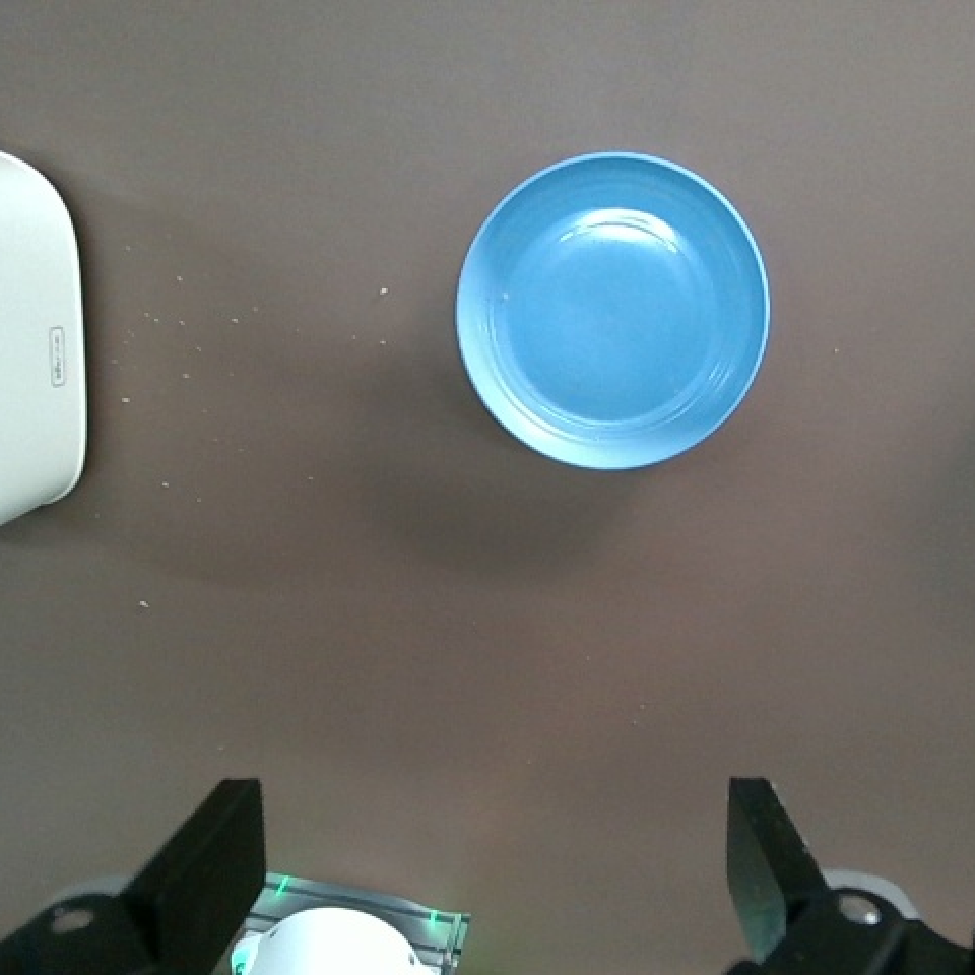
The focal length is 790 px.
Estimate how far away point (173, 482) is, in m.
0.56
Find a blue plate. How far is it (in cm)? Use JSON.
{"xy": [612, 295], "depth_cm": 51.4}
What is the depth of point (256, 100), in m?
0.48
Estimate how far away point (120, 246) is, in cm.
51.1
